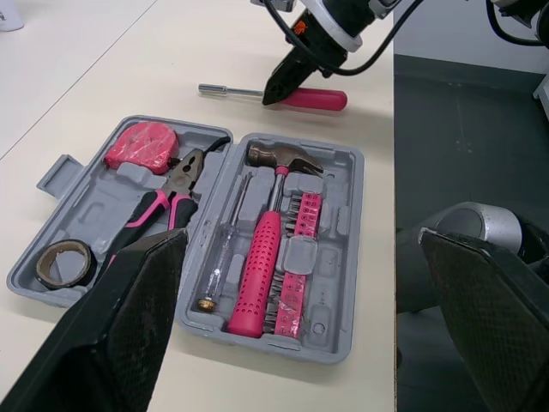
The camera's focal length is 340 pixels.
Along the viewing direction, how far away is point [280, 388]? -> 0.215 metres
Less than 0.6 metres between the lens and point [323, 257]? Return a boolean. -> true
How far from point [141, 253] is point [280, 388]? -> 0.180 metres
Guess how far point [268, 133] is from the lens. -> 0.358 metres
